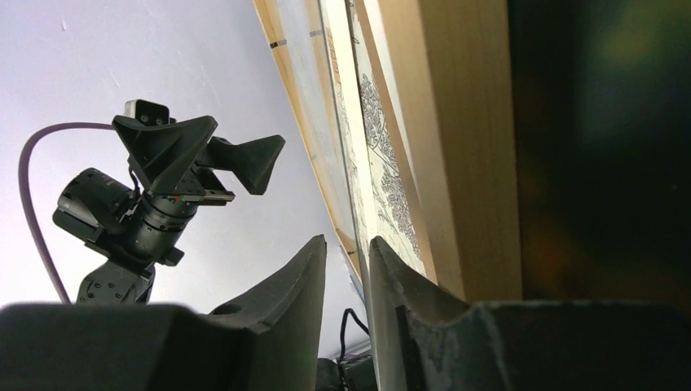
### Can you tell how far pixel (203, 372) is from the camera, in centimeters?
3.9

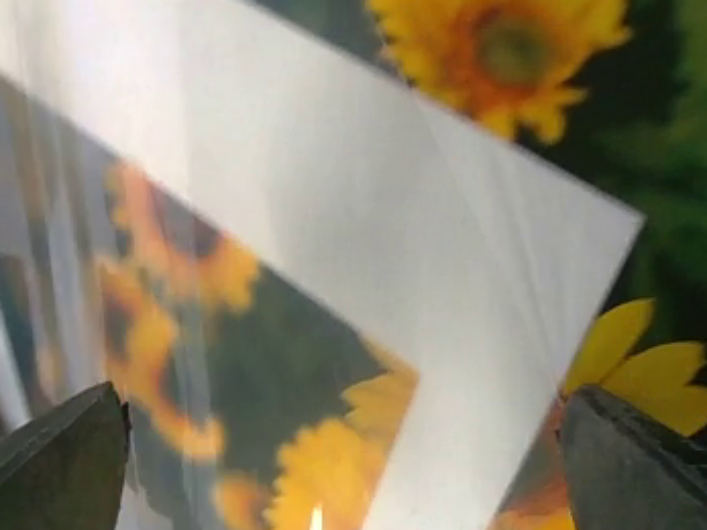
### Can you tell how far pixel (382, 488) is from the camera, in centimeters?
18.8

